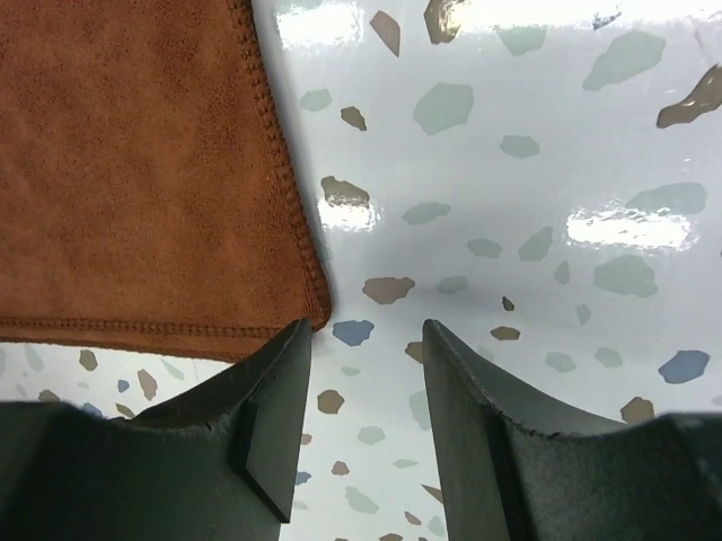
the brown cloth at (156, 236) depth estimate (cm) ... 18.6
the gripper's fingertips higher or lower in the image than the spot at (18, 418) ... higher
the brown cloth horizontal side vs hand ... left
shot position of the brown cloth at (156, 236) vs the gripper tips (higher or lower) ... higher
